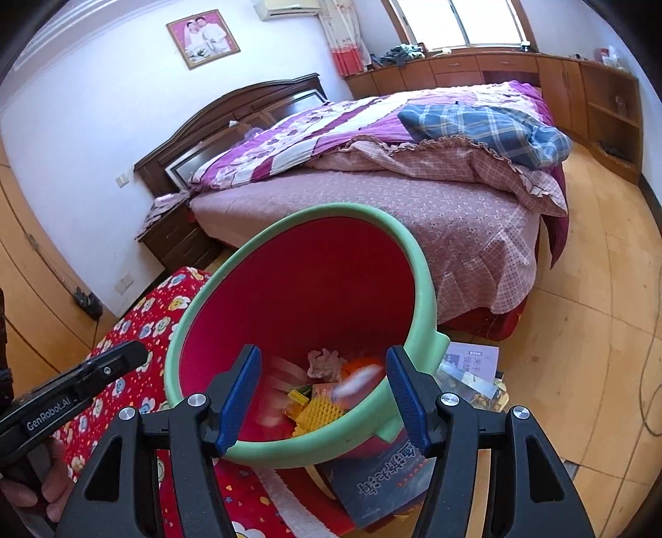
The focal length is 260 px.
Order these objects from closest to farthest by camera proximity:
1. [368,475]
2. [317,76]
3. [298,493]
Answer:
[298,493], [368,475], [317,76]

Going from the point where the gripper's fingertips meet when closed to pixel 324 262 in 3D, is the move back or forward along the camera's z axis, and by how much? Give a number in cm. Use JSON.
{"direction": "forward", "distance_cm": 16.0}

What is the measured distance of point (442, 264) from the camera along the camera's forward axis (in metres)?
0.416

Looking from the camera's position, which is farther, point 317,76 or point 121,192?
point 317,76

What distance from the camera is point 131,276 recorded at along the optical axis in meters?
1.621

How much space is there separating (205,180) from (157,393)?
157.5 centimetres

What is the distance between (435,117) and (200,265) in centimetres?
173.9

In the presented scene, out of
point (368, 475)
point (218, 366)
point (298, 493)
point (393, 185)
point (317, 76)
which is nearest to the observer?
point (298, 493)

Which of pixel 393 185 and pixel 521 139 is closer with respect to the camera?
pixel 521 139

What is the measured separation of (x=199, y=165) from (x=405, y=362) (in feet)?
6.845

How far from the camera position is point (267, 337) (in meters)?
0.332

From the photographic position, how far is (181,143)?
158.4 centimetres

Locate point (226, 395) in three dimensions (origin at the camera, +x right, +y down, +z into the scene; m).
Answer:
(-0.034, 0.038, 0.077)

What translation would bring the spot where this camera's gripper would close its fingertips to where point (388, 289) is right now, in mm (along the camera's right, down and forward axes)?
(64, -31, 129)

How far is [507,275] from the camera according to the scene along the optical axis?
32.1cm

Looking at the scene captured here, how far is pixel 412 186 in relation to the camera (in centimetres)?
48.0

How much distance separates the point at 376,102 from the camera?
1489 mm

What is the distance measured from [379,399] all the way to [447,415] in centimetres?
6.0

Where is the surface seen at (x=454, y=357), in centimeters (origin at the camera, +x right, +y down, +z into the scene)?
(20.1, 11.5, 35.0)

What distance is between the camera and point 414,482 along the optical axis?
242 mm

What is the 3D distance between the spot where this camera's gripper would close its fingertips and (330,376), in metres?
0.263

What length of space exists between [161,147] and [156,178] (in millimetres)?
260

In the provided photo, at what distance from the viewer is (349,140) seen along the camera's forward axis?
63.2cm

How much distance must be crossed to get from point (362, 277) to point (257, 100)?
242.8 centimetres

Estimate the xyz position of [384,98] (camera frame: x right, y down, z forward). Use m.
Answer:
(0.448, -1.406, 1.540)

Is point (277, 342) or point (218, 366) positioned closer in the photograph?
point (218, 366)

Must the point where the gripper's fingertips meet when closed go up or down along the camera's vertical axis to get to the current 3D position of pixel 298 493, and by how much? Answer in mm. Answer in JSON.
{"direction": "down", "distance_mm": 153}
